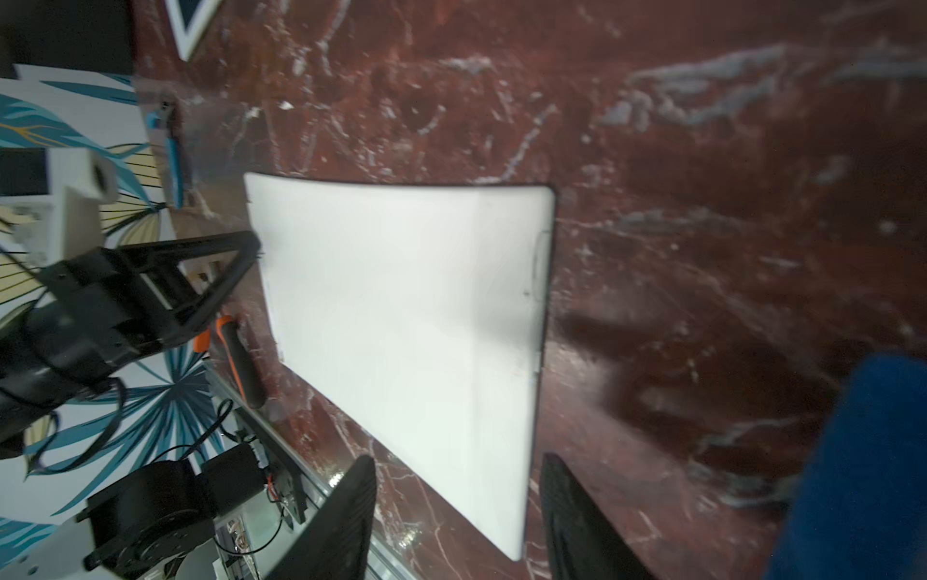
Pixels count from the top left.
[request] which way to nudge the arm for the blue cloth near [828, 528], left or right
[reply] Confirmed: right.
